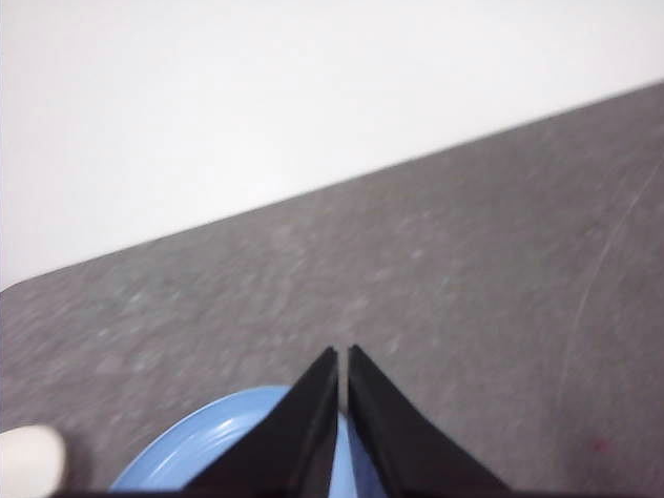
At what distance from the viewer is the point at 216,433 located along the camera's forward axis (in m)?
0.377

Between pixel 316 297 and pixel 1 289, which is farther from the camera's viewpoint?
pixel 1 289

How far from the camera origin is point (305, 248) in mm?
616

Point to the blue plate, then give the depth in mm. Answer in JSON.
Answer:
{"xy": [207, 451], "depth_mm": 369}

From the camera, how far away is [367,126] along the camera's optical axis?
71.4 cm

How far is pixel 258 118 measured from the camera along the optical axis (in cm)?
72.4

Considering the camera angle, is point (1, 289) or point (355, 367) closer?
point (355, 367)

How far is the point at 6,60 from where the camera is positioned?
715 millimetres

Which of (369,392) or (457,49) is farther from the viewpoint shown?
(457,49)

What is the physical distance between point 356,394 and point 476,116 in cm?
66.4

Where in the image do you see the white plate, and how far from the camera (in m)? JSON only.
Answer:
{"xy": [27, 458], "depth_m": 0.435}

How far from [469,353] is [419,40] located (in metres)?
0.454

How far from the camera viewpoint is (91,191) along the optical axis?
2.720ft

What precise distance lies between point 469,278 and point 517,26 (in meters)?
0.380

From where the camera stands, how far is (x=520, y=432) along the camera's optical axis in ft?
0.973

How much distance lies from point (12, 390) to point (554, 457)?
603mm

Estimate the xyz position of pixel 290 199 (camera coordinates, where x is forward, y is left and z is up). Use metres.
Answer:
(0.786, 0.069, 0.083)

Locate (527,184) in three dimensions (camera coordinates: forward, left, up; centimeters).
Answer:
(54.5, -22.6, 7.5)

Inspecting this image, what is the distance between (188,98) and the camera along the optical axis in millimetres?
718
